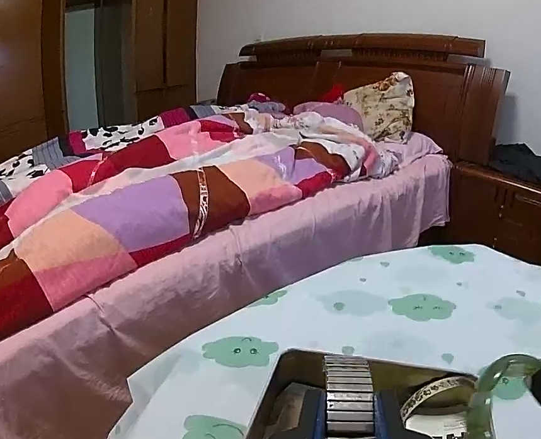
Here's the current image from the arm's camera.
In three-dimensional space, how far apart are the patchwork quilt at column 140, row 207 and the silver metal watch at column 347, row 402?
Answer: 2.7 feet.
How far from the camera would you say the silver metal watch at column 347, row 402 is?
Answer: 0.3 feet.
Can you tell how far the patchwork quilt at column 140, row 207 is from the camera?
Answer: 2.8 feet.
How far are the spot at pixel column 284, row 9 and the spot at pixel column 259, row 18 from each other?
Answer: 0.9 feet.
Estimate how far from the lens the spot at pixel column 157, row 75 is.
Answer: 10.6 feet.
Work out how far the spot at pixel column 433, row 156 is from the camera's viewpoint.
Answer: 5.3 feet.
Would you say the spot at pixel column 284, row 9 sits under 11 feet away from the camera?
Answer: Yes.
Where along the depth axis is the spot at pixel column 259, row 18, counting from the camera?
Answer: 9.1 feet.
